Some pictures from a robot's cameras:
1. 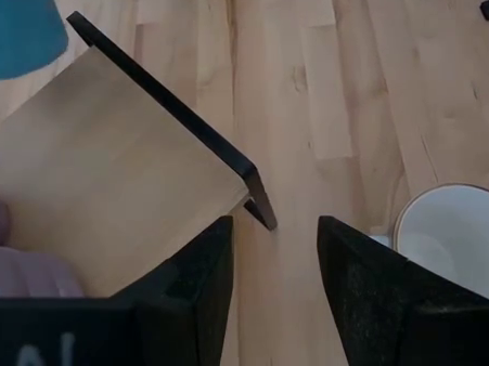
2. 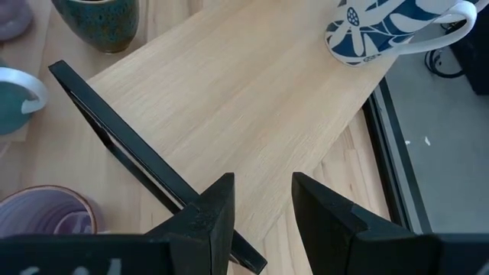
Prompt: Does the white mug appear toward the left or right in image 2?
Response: right

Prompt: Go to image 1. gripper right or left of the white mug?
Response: left

